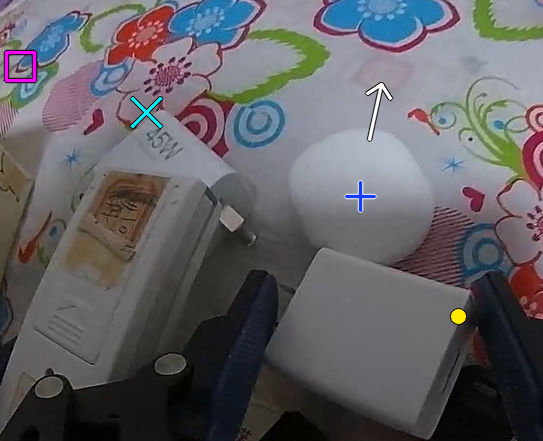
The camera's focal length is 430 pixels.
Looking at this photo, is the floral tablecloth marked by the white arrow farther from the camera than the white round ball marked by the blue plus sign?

yes

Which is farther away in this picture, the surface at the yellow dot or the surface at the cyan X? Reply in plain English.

The surface at the cyan X, I'd say.

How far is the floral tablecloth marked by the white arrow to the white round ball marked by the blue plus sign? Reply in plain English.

7.4 cm or so.

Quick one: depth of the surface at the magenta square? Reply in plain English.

About 32.0 cm from the camera.

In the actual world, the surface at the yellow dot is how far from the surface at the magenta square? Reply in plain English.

It's about 38.6 cm.

